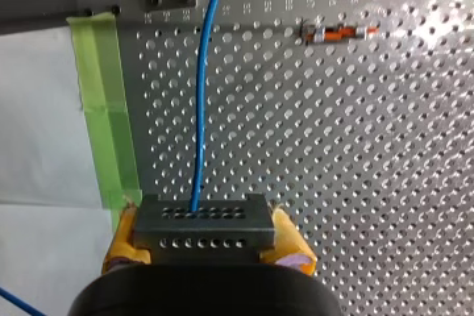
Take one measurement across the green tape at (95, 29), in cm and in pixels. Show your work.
True size ≈ 4.9 cm
Edges: (87, 123), (128, 116)
Apparent size = √((128 − 87)² + (123 − 116)²) = 42 px
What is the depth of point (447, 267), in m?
0.447
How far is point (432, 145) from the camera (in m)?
0.408
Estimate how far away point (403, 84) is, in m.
0.390
